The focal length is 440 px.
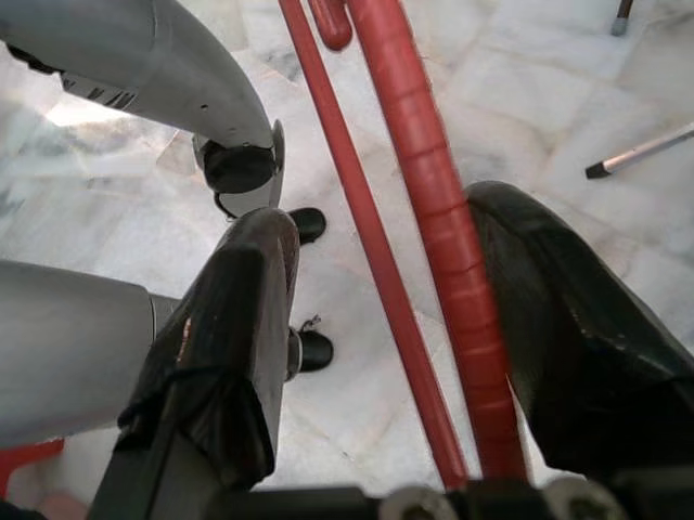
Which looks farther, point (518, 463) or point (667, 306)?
point (667, 306)

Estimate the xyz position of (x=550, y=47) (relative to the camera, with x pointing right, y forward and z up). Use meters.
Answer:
(0.408, 0.868, 0.423)

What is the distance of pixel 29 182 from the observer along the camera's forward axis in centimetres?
93.6

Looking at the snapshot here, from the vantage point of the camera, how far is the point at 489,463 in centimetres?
6.8

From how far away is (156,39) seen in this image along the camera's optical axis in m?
0.31

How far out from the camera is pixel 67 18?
26.6 cm

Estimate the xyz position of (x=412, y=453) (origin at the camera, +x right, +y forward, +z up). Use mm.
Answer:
(102, 679, -310)

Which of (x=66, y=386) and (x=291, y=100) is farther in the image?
(x=291, y=100)

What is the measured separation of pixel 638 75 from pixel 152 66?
0.90m

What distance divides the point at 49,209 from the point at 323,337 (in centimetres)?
66.2

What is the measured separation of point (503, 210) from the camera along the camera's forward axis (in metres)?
0.07

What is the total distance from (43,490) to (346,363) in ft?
2.09

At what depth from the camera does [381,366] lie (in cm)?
71.8

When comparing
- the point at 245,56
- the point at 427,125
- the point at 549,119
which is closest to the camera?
the point at 427,125

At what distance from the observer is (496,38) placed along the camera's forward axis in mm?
884

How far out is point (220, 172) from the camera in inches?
18.22

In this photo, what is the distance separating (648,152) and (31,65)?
0.83 meters

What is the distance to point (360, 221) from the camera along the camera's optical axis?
3.52 inches

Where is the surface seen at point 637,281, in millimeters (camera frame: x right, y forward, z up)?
(484, 722, -41)

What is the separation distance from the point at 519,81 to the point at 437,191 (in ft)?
3.00

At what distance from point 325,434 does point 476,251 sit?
69.8 cm

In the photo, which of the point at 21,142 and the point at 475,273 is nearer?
the point at 475,273

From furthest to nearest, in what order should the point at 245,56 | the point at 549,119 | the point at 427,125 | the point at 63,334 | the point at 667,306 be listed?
1. the point at 245,56
2. the point at 549,119
3. the point at 667,306
4. the point at 63,334
5. the point at 427,125
